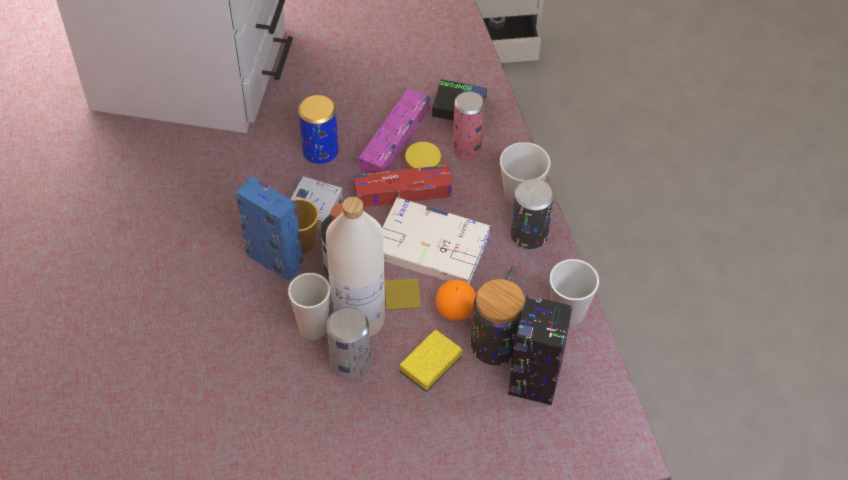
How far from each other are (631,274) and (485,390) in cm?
96.0

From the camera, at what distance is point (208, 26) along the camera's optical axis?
2.204m

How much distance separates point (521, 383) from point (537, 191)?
1.101ft

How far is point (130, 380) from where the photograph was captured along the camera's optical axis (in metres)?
2.115

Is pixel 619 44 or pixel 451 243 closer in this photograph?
pixel 451 243

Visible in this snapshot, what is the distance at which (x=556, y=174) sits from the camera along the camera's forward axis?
3.147 m

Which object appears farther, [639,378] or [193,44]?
[639,378]

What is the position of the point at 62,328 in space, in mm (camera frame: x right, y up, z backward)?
(-600, -147, -2171)

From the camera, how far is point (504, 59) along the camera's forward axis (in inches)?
131.03

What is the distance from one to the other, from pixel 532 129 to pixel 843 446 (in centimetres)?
105.5

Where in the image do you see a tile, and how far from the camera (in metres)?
(402,294), 2.214 metres

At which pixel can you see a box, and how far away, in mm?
(539, 349), 1970 mm

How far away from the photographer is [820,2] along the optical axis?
3496 millimetres

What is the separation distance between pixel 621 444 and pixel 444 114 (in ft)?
2.374

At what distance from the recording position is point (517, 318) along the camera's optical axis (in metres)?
2.042

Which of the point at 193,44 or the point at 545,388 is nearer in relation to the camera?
the point at 545,388

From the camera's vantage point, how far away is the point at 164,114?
2419 mm

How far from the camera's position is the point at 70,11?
223.6 cm

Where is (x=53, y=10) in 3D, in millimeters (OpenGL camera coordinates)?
(-737, 456, -2598)
